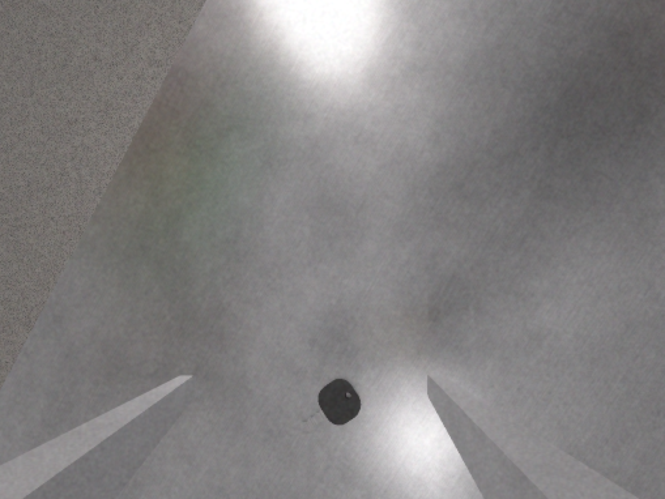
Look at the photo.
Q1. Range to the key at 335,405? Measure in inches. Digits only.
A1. 8.0

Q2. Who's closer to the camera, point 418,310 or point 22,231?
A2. point 418,310

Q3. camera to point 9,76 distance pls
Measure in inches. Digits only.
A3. 69.8

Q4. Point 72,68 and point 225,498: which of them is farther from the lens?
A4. point 72,68

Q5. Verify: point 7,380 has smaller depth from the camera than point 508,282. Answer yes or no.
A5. No

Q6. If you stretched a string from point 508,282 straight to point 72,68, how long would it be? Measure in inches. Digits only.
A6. 89.1

